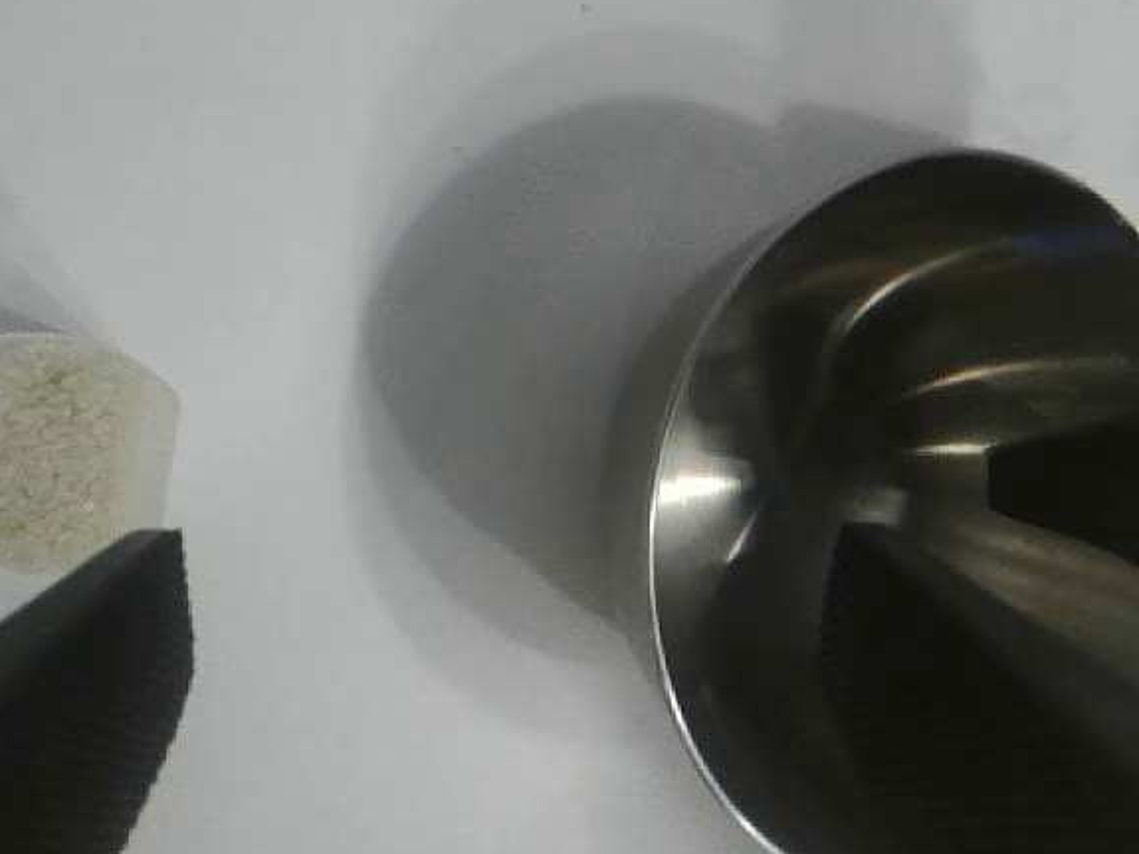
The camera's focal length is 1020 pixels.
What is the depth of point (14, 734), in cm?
8.3
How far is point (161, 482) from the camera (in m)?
0.296
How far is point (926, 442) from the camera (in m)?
0.359
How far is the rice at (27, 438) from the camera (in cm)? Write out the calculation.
Physical span ≈ 6.3 cm
Edges: (11, 568), (41, 338)
Span in the image = √((41 − 11)² + (568 − 338)²) = 232 px
Distance from the camera = focal length × physical span ÷ span in the image = 1020 × 6.3 ÷ 232 = 27.7 cm
